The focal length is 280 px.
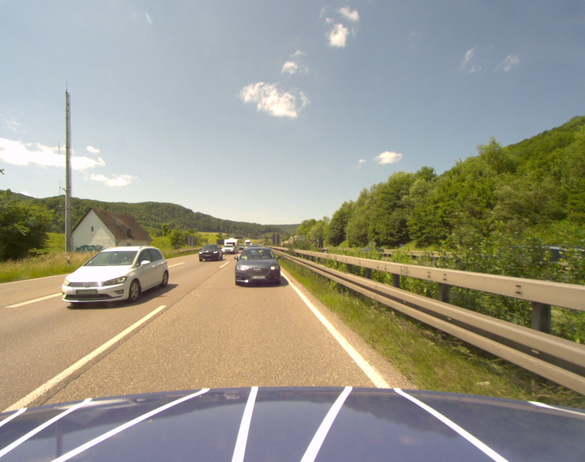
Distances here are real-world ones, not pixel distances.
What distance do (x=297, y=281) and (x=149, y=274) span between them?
5.90 m

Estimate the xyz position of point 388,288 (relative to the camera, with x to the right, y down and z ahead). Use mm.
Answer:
(1993, 1244, 6198)

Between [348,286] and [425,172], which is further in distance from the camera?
[425,172]

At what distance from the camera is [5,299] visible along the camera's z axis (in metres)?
7.92

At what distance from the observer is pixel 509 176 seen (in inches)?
1228

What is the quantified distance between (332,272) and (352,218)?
7346 cm

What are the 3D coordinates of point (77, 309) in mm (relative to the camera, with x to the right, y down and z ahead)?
(-5819, 2116, 6659)

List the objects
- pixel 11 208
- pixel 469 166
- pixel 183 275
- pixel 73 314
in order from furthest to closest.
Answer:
1. pixel 469 166
2. pixel 11 208
3. pixel 183 275
4. pixel 73 314

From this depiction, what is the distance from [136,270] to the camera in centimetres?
763

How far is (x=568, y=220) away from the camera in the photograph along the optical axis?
2579 centimetres

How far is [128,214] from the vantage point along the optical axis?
43.2 m

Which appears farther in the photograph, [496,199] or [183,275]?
[496,199]

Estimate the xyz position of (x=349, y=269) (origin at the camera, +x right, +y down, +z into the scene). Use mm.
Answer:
(1393, 1002, 7293)

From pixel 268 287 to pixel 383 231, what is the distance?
147 feet

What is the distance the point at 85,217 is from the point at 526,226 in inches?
1947

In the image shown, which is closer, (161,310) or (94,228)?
(161,310)

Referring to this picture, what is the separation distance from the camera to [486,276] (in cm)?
482

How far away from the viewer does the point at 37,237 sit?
2264cm

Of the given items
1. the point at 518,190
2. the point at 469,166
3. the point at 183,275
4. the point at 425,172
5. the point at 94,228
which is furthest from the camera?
the point at 425,172

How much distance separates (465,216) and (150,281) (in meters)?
34.2

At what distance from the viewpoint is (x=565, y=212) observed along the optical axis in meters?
26.7

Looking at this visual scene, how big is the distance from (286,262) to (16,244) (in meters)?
22.7

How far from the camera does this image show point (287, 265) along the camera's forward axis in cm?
1683
